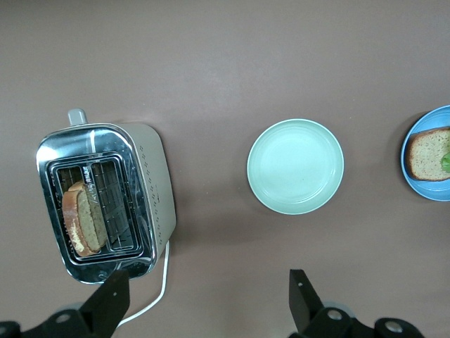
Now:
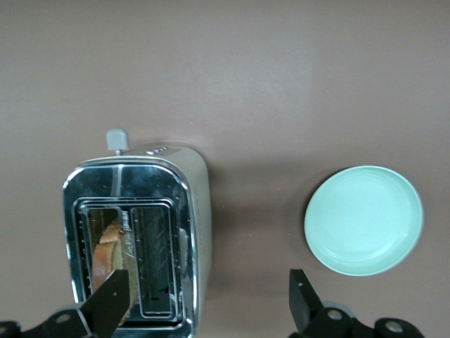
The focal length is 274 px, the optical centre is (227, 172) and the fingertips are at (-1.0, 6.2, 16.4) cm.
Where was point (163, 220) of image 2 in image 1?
[116, 170]
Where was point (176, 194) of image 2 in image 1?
[122, 148]
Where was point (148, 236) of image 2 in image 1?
[108, 187]
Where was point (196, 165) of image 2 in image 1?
[146, 133]
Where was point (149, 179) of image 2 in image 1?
[100, 139]
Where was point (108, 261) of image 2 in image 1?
[74, 201]
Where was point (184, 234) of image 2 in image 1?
[133, 179]
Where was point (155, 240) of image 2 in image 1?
[113, 189]
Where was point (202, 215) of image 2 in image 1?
[153, 170]
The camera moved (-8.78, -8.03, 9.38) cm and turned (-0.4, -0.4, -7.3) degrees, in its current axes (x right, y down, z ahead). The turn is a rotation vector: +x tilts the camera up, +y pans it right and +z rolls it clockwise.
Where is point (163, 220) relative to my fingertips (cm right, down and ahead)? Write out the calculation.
In image 1: (116, 170)
Lens distortion: small
Without the rotation = (116, 170) rotated by (0.4, 0.4, 7.3) degrees = (119, 154)
Shift in y = 154 - 220 = -66 px
Pixels from centre = 154 - 172 = -18 px
Depth = (focal length * move down - pixels from centre * move ahead) / shift = (274 * (-8.03) - (-18) * 9.38) / (-66) = (-2200.22 - (-168.84)) / (-66) = -2031.38 / (-66) = 30.8 cm
Right of the camera = (x - centre x) * depth / focal length = (163 - 227) * 30.8 / 274 = -7.2 cm
Down from the camera = (y - centre y) * depth / focal length = (220 - 172) * 30.8 / 274 = 5.4 cm
From the fingertips = (right, down, depth) - fingertips = (-7.2, 5.4, 30.8) - (-1.0, 6.2, 16.4) = (-6.2, -0.8, 14.4) cm
Between the fingers? no
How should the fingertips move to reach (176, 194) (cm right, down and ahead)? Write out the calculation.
In image 1: (122, 148)
Lens distortion: small
Without the rotation = (122, 148) rotated by (0.4, 0.4, 7.3) degrees = (128, 133)
Shift in y = 133 - 194 = -61 px
Pixels from centre = 133 - 172 = -39 px
Depth = (focal length * move down - pixels from centre * move ahead) / shift = (274 * (-8.03) - (-39) * 9.38) / (-61) = (-2200.22 - (-365.82)) / (-61) = -1834.4 / (-61) = 30.1 cm
Right of the camera = (x - centre x) * depth / focal length = (176 - 227) * 30.1 / 274 = -5.6 cm
Down from the camera = (y - centre y) * depth / focal length = (194 - 172) * 30.1 / 274 = 2.4 cm
From the fingertips = (right, down, depth) - fingertips = (-5.6, 2.4, 30.1) - (-1.0, 6.2, 16.4) = (-4.6, -3.8, 13.7) cm
Between the fingers? no
